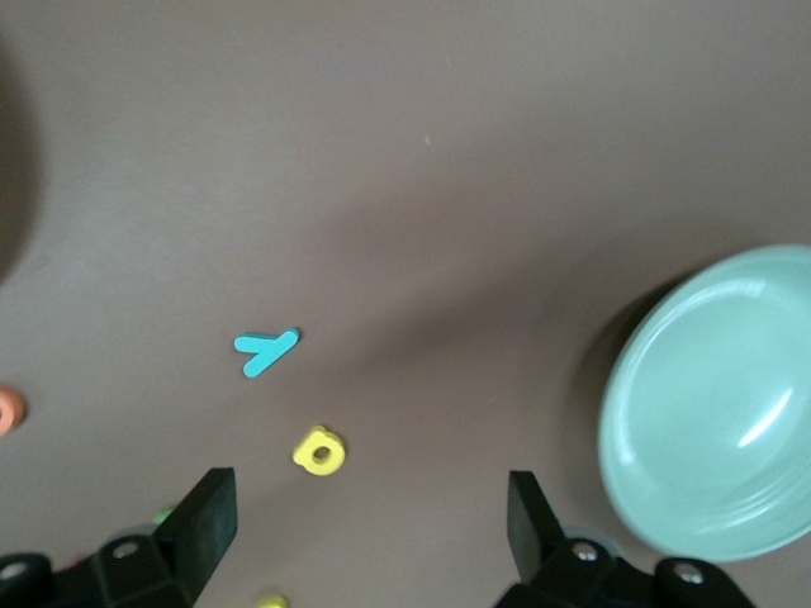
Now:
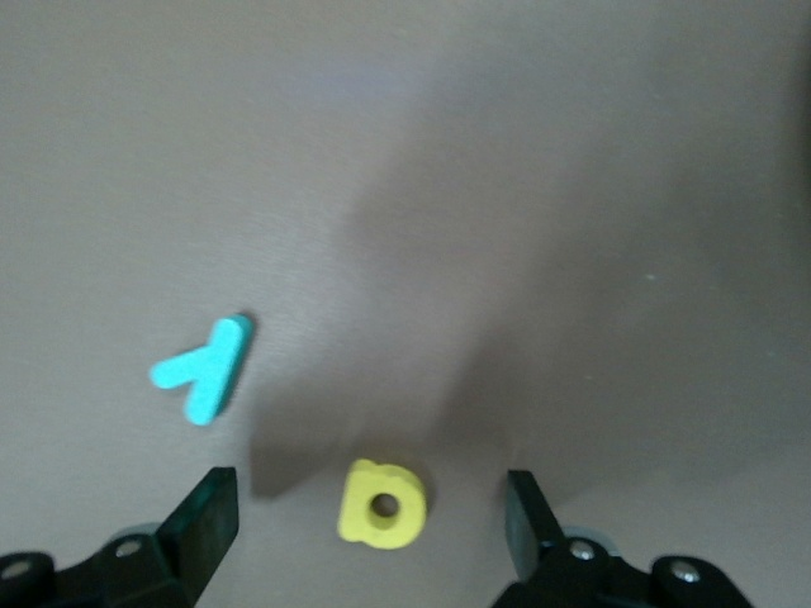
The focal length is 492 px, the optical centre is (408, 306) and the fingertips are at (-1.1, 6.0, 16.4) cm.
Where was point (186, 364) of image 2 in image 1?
[258, 343]
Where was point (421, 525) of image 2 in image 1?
[340, 465]
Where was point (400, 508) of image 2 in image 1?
[330, 454]
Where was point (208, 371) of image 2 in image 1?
[268, 351]
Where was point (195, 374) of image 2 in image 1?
[260, 350]
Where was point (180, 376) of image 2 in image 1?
[251, 348]
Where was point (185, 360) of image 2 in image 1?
[258, 341]
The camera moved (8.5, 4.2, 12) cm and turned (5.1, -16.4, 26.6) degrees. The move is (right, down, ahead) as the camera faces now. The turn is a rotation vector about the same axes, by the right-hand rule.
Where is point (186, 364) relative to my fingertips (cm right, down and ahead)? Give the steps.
Same point in image 1: (258, 343)
Lens distortion: small
Corrected for the turn = (258, 343) rotated by (-5.1, 16.4, -26.6) degrees = (439, 414)
Parallax in x = 439 − 186 = 253 px
Pixels from centre = 439 − 408 = 31 px
Depth = (focal length × move right − pixels from centre × move ahead) / parallax = (492 × 8.5 − 31 × 12) / 253 = (4182 − 372) / 253 = 3810 / 253 = 15.1 cm
Right of the camera = (x − centre x) × depth / focal length = (186 − 408) × 15.1 / 492 = -6.8 cm
Down from the camera = (y − centre y) × depth / focal length = (364 − 306) × 15.1 / 492 = 1.8 cm
Offset = (right, down, depth) − fingertips = (-6.8, 1.8, 15.1) − (-1.1, 6.0, 16.4) = (-5.7, -4.2, -1.3) cm
Between the fingers? no
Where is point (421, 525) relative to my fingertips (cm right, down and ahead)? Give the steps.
Same point in image 1: (340, 465)
Lens distortion: small
Corrected for the turn = (340, 465) rotated by (-5.1, 16.4, -26.6) degrees = (571, 499)
Parallax in x = 571 − 421 = 150 px
Pixels from centre = 571 − 408 = 163 px
Depth = (focal length × move right − pixels from centre × move ahead) / parallax = (492 × 8.5 − 163 × 12) / 150 = (4182 − 1956) / 150 = 2226 / 150 = 14.8 cm
Right of the camera = (x − centre x) × depth / focal length = (421 − 408) × 14.8 / 492 = 0.4 cm
Down from the camera = (y − centre y) × depth / focal length = (525 − 306) × 14.8 / 492 = 6.6 cm
Offset = (right, down, depth) − fingertips = (0.4, 6.6, 14.8) − (-1.1, 6.0, 16.4) = (1.5, 0.6, -1.6) cm
Between the fingers? yes
